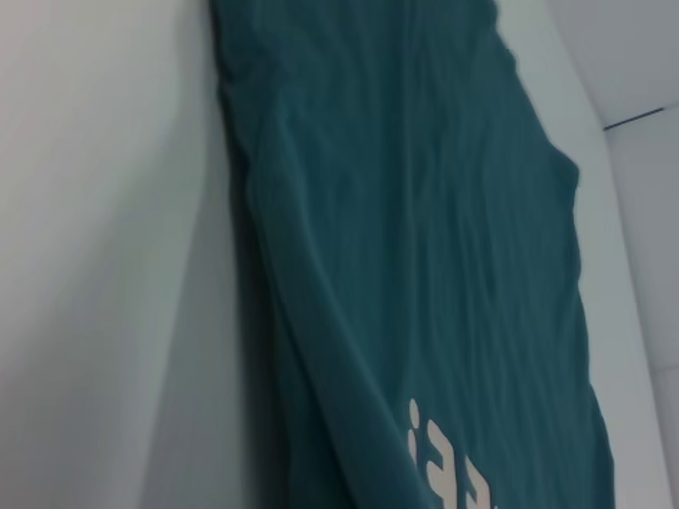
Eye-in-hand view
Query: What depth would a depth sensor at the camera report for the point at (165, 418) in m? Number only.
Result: 0.236
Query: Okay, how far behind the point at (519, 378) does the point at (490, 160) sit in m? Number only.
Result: 0.090
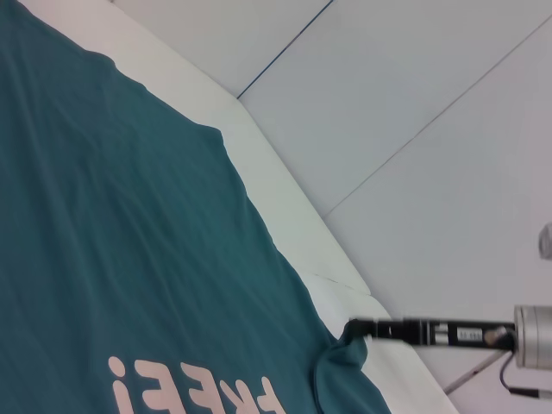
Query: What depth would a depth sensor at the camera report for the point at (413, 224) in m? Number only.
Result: 0.919
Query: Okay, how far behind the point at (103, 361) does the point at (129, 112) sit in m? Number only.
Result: 0.306
